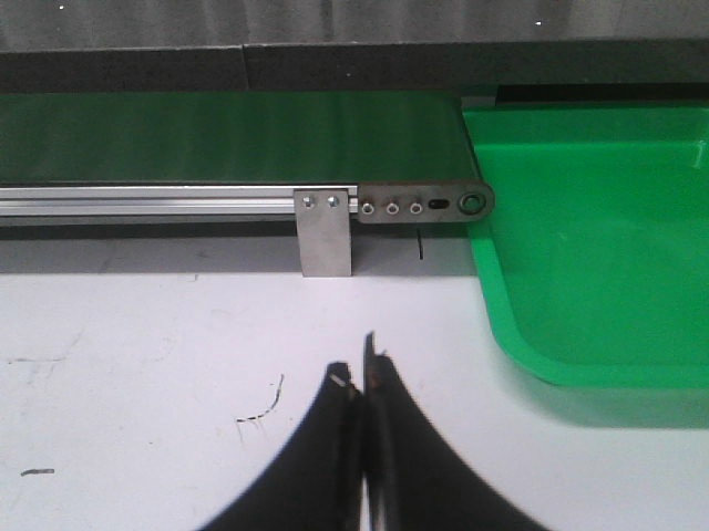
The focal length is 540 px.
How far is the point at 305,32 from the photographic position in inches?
19.68

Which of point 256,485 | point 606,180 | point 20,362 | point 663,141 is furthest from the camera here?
point 663,141

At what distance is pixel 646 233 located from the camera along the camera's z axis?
0.391 meters

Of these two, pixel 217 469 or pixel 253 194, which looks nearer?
pixel 217 469

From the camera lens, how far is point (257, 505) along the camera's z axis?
6.6 cm

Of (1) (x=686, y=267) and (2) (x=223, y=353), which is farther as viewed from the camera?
(1) (x=686, y=267)

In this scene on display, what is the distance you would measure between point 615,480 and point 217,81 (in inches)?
16.66

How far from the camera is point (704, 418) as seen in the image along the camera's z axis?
0.875 ft

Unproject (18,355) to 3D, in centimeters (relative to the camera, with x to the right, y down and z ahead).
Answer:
(-19.2, 5.9, 31.7)

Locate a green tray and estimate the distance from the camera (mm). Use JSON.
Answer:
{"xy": [599, 222], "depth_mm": 405}

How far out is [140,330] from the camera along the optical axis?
1.088ft

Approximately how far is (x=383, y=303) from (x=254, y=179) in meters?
0.111

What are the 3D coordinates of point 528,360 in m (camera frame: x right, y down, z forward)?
(0.085, 0.051, 0.262)

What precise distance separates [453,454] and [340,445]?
0.016 meters

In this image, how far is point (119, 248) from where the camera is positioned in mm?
398

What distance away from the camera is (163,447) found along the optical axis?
266mm

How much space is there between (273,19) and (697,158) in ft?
1.356

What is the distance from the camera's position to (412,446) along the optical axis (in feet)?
0.260
